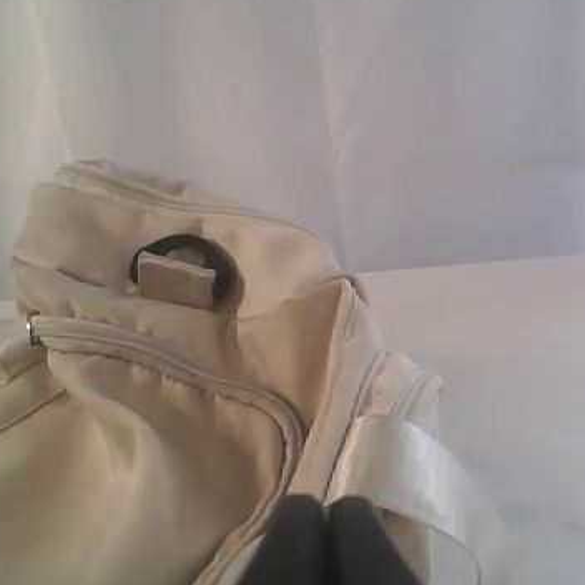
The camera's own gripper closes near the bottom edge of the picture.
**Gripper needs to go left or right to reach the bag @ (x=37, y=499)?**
Left, judging by the image.

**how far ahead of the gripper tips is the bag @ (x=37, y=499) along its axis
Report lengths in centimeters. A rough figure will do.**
Approx. 24 centimeters.

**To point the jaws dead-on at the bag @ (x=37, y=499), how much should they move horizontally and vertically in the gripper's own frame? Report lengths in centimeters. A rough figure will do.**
Move 13 centimeters to the left and 13 centimeters down.

